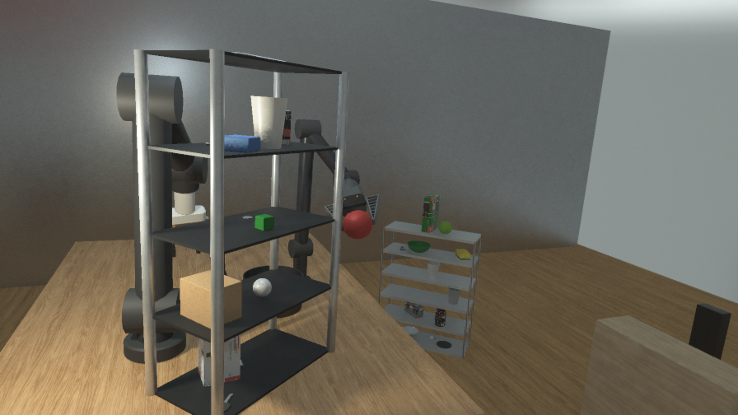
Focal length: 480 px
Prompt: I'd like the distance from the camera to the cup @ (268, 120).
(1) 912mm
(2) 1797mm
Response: 1

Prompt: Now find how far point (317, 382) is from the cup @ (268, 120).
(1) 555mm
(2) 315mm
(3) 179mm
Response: 1

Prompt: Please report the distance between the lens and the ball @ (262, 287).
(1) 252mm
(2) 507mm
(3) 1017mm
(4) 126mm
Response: 3

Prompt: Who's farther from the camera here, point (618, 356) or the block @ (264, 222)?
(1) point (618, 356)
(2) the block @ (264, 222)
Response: 1

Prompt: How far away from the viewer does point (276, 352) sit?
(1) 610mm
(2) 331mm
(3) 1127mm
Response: 3

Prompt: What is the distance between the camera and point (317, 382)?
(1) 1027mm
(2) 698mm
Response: 1

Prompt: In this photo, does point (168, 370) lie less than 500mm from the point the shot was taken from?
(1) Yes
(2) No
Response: 2

